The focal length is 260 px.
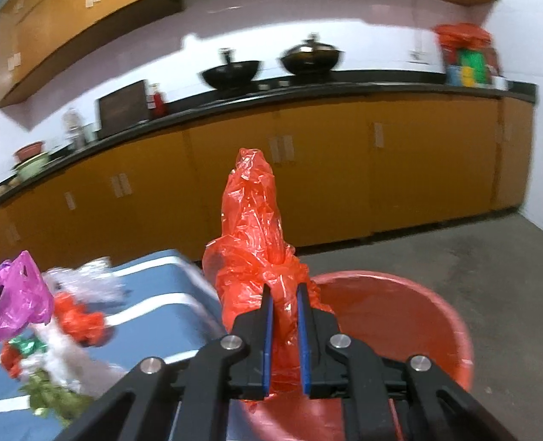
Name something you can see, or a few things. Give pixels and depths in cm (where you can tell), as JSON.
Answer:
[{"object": "blue striped table", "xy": [159, 312], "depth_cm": 35.8}, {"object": "green wrapper", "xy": [27, 345]}, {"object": "green bag", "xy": [52, 397]}, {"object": "crumpled red plastic bag", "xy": [256, 248], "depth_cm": 14.3}, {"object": "red bin", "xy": [413, 312], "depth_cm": 31.8}]

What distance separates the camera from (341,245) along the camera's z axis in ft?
4.197

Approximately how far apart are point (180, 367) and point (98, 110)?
76.72 inches

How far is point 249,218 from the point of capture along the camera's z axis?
155 mm

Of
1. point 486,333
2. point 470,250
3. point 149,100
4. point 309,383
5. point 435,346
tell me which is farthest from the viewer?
point 149,100

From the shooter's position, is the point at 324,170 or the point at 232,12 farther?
the point at 232,12

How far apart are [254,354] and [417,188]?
124.0 centimetres

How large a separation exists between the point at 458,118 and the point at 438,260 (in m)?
0.672

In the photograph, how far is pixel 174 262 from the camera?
19.64 inches

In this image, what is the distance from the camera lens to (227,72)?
101.9cm

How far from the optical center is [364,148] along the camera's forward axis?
1015 mm

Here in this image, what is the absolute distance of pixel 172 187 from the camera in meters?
1.105

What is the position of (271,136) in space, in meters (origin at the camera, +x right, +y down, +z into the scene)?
(-0.003, -0.336, 1.007)

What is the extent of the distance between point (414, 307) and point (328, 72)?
1159mm

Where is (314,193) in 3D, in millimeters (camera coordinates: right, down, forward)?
(184, -116, 1115)

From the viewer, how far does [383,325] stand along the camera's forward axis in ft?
1.196

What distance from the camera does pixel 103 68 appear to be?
1306 mm

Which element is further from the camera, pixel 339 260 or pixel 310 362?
pixel 339 260
